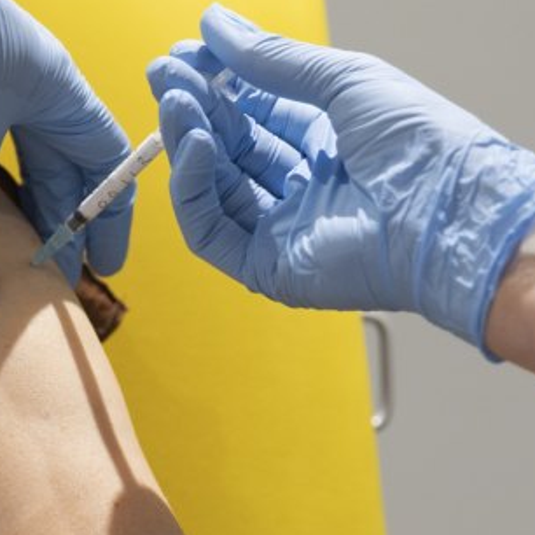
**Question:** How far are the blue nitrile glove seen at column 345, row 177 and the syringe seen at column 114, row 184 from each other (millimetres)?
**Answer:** around 107 mm

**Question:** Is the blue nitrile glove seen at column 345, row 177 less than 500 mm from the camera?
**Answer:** no

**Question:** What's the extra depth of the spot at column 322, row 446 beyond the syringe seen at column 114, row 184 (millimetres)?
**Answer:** around 155 mm

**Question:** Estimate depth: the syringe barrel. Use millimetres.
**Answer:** around 894 mm

